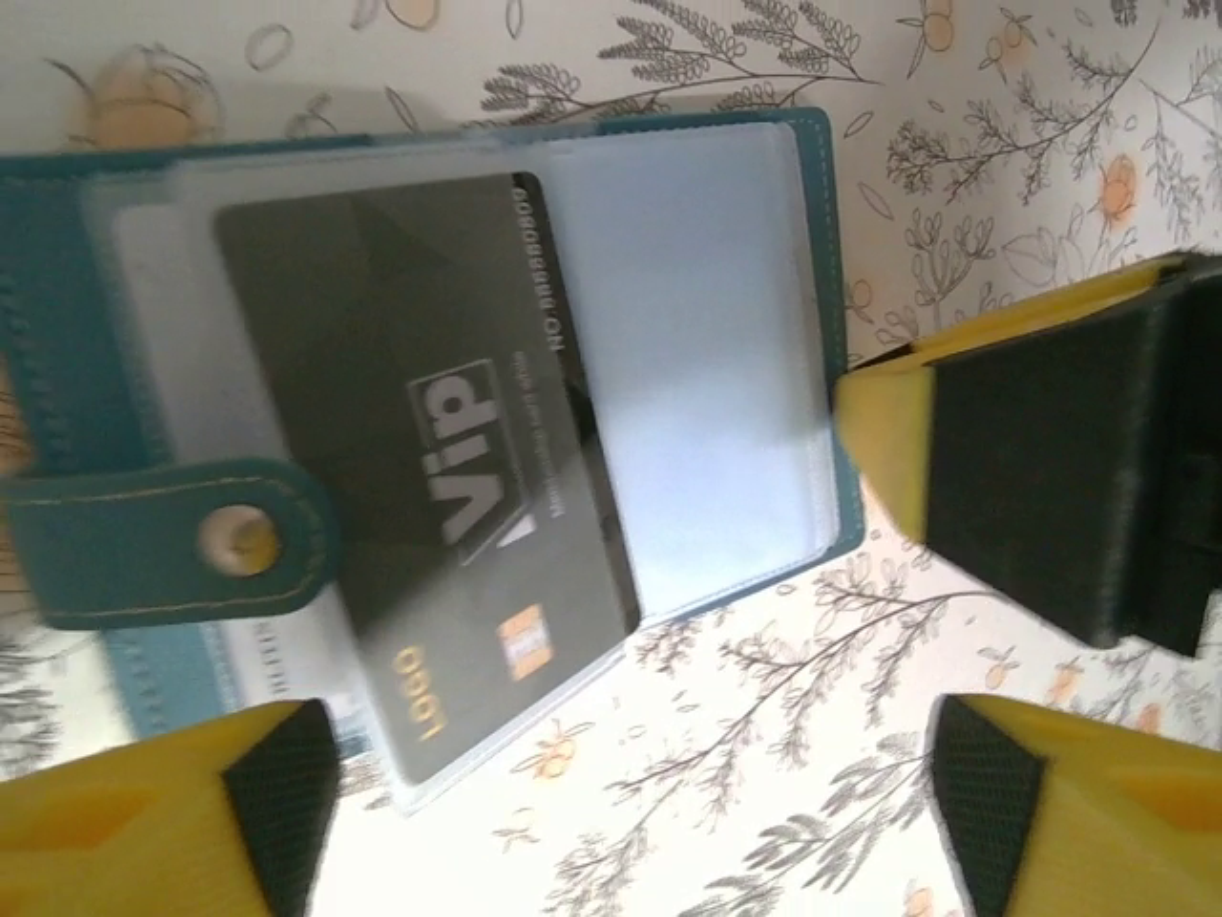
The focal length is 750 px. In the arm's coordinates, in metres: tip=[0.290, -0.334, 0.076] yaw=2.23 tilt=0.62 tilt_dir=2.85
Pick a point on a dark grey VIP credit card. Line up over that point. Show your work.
Dark grey VIP credit card: pixel (442, 518)
Spot straight below the gripper: (523, 647)
Offset right in the picture ≈ -0.013 m
Offset up in the picture ≈ 0.023 m
Picture right, in the arm's axes = (cos(yaw), sin(yaw)) = (cos(2.23), sin(2.23)) = (-0.612, 0.790)
Picture up, in the arm's axes = (-sin(yaw), cos(yaw)) = (-0.790, -0.612)
Move = offset right × picture right + offset up × picture up = -0.013 × (-0.612, 0.790) + 0.023 × (-0.790, -0.612) = (-0.010, -0.024) m
Target = tip + move = (0.290, -0.334) + (-0.010, -0.024) = (0.280, -0.358) m
Length of the move = √((-0.010)² + (-0.024)²) = 0.026 m
Already lined up (within 0.02 m)? 0.026 ≥ 0.02, so no
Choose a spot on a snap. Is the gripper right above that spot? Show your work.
Snap: pixel (241, 541)
Spot straight below the gripper: (523, 647)
Offset right in the picture ≈ -0.041 m
Offset up in the picture ≈ 0.023 m
Picture right, in the arm's axes = (cos(yaw), sin(yaw)) = (cos(2.23), sin(2.23)) = (-0.612, 0.790)
Picture up, in the arm's axes = (-sin(yaw), cos(yaw)) = (-0.790, -0.612)
Move = offset right × picture right + offset up × picture up = -0.041 × (-0.612, 0.790) + 0.023 × (-0.790, -0.612) = (0.007, -0.046) m
Target = tip + move = (0.290, -0.334) + (0.007, -0.046) = (0.297, -0.380) m
Length of the move = √(0.007² + (-0.046)²) = 0.047 m
Lined up (within 0.02 m)? 0.047 ≥ 0.02, so no
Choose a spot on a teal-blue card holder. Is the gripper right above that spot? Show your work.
Teal-blue card holder: pixel (56, 327)
Spot straight below the gripper: (523, 647)
Offset right in the picture ≈ -0.062 m
Offset up in the picture ≈ 0.053 m
Picture right, in the arm's axes = (cos(yaw), sin(yaw)) = (cos(2.23), sin(2.23)) = (-0.612, 0.790)
Picture up, in the arm's axes = (-sin(yaw), cos(yaw)) = (-0.790, -0.612)
Move = offset right × picture right + offset up × picture up = -0.062 × (-0.612, 0.790) + 0.053 × (-0.790, -0.612) = (-0.004, -0.081) m
Target = tip + move = (0.290, -0.334) + (-0.004, -0.081) = (0.286, -0.415) m
Length of the move = √((-0.004)² + (-0.081)²) = 0.081 m
Lined up (within 0.02 m)? 0.081 ≥ 0.02, so no
